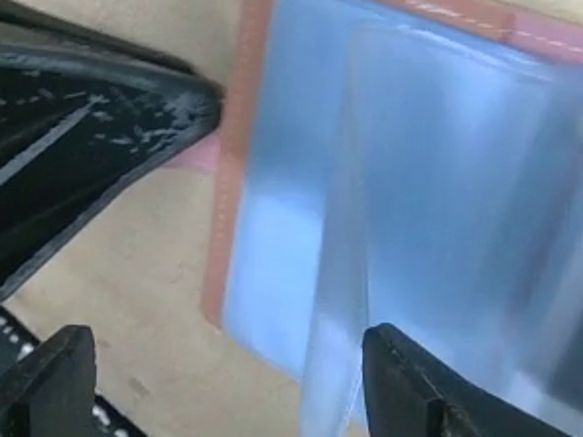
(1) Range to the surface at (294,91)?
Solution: Depth: 17.7 cm.
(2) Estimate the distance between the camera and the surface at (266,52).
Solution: Looks like 17.8 cm.
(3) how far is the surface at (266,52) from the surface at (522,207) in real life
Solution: The distance is about 6.7 cm.
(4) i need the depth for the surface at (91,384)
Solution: 13.6 cm, roughly.
